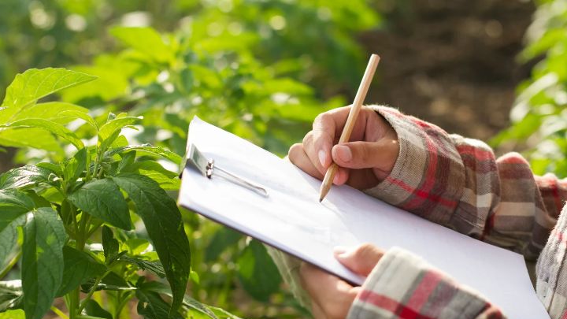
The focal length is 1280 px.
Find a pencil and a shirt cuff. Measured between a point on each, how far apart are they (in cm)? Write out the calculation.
Pencil: pixel (350, 120), depth ≈ 94.0 cm
Shirt cuff: pixel (422, 168), depth ≈ 97.0 cm
Difference across the image ≈ 6.7 cm
Depth difference = 97.0 - 94.0 = 3.0 cm
Distance = √(difference across the image² + depth difference²) = √(6.7² + 3.0²) = 7.3 cm
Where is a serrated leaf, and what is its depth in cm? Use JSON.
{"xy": [161, 229], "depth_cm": 86.9}
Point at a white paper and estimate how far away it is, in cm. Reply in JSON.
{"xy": [342, 221], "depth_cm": 89.9}
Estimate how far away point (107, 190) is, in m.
0.852
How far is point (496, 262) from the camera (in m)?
0.943
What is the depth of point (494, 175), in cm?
100.2
